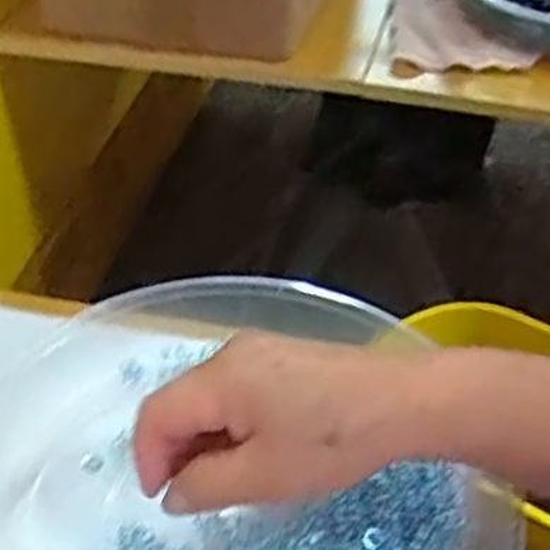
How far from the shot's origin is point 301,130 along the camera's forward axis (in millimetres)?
887

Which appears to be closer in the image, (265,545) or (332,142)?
(265,545)

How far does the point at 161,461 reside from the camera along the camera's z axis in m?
0.346

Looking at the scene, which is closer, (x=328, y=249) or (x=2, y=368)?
(x=2, y=368)

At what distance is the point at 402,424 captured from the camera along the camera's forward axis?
0.329 meters

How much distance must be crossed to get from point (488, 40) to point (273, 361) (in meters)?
0.477

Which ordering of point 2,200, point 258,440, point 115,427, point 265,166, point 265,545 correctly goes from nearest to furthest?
point 258,440 → point 265,545 → point 115,427 → point 2,200 → point 265,166

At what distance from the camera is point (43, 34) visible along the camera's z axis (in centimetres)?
75.0

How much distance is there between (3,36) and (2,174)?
5.11 inches

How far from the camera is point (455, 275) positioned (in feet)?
3.358

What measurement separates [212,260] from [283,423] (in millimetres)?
751

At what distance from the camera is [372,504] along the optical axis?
38.8 centimetres

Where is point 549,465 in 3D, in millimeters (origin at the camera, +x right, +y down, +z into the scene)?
(104, 72, 341)

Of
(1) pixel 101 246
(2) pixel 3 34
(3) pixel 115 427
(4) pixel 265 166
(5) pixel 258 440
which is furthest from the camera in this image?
(1) pixel 101 246

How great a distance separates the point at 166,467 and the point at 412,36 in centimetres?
49.3

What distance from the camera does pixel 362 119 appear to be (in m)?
0.853

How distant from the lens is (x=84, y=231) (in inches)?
47.09

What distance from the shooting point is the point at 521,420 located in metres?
0.334

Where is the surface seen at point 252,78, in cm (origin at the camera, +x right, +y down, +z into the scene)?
(-1.8, -14.8, 70.3)

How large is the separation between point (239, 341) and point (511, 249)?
69.0 centimetres

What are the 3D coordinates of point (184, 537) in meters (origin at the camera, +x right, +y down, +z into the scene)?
(-0.039, 0.113, 0.377)

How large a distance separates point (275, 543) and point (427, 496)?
73mm

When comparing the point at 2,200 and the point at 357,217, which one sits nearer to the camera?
the point at 2,200
